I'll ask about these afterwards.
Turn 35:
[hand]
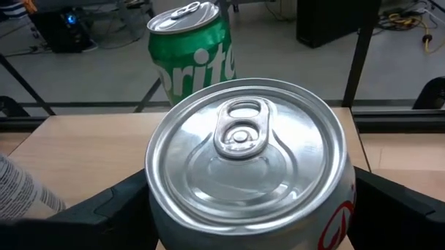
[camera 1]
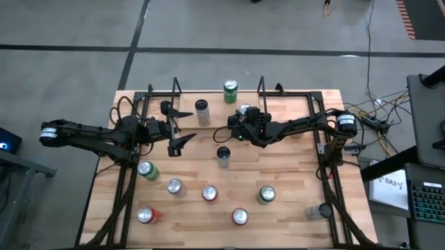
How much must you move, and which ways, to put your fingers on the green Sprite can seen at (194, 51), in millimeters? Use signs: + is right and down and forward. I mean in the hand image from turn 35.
(-38, -49, +80)
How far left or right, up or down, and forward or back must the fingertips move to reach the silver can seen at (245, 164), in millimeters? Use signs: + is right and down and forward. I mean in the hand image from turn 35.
(-7, -22, -34)
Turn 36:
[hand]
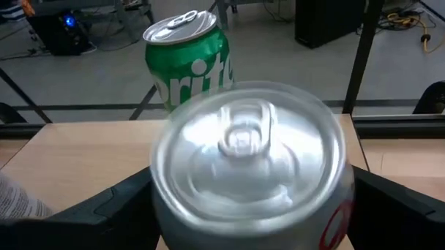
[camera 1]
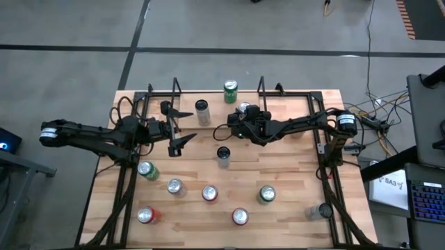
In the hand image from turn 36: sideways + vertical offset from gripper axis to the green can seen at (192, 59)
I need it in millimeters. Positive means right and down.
(-39, -44)
